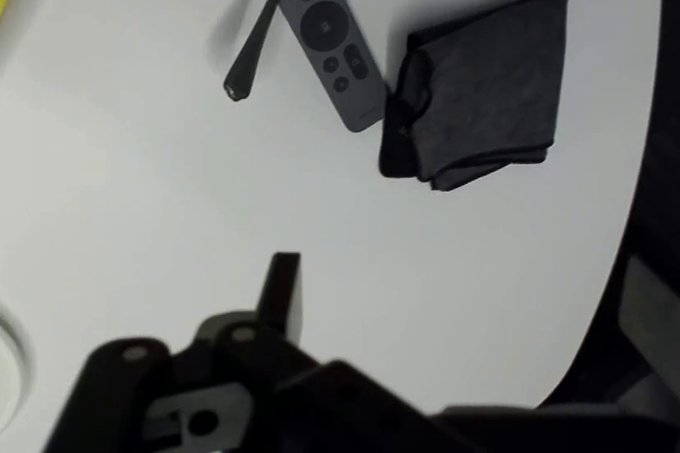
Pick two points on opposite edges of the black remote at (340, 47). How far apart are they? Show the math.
Physical size ≈ 4.6 cm
Endpoints: (311, 64), (361, 36)
Size in pixels = √((361 - 311)² + (64 - 36)²) = 57 px
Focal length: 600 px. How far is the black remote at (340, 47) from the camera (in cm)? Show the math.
Depth = focal length × physical size / size in pixels = 600 × 4.6 / 57 = 48.4 cm
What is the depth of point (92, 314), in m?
0.54
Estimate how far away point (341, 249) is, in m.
0.59
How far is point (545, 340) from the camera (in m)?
0.78
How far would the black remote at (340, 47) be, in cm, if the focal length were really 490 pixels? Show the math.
Depth = focal length × physical size / size in pixels = 490 × 4.6 / 57 = 39.5 cm
